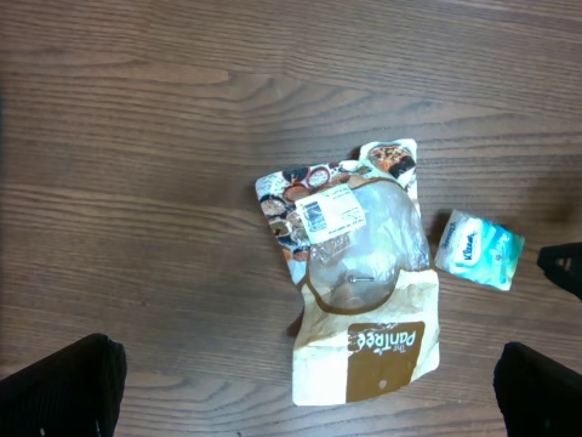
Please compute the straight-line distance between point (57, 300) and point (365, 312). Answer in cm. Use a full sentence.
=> The distance separating point (57, 300) and point (365, 312) is roughly 28.1 centimetres.
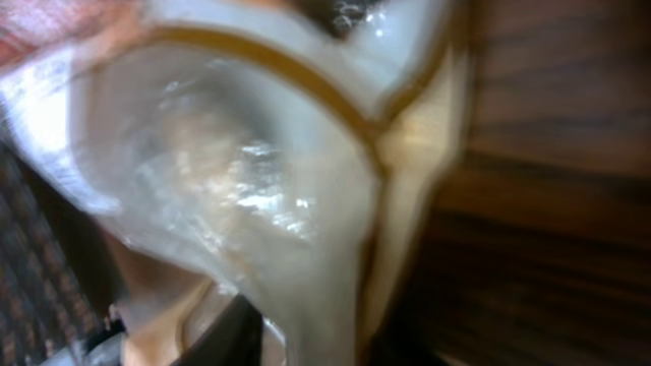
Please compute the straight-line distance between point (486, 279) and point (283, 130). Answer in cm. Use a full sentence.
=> The distance separating point (486, 279) and point (283, 130) is roughly 5.7 centimetres.
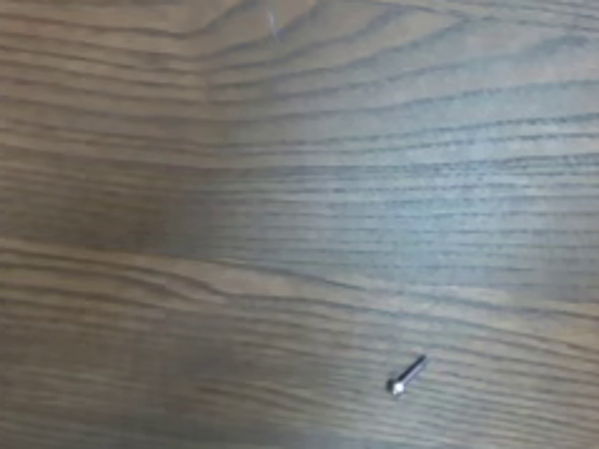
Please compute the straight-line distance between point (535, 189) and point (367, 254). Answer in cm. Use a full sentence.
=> The distance separating point (535, 189) and point (367, 254) is roughly 8.2 centimetres.
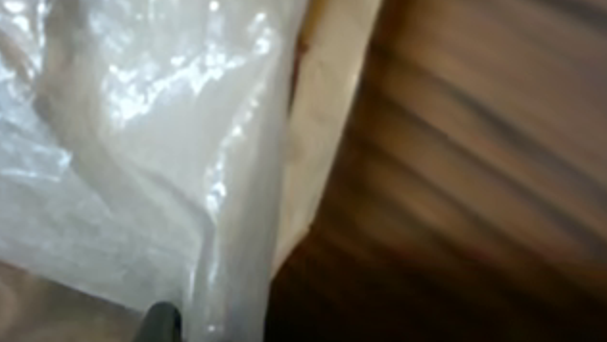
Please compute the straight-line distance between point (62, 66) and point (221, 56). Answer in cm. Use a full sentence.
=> The distance separating point (62, 66) and point (221, 56) is roughly 3.5 centimetres.
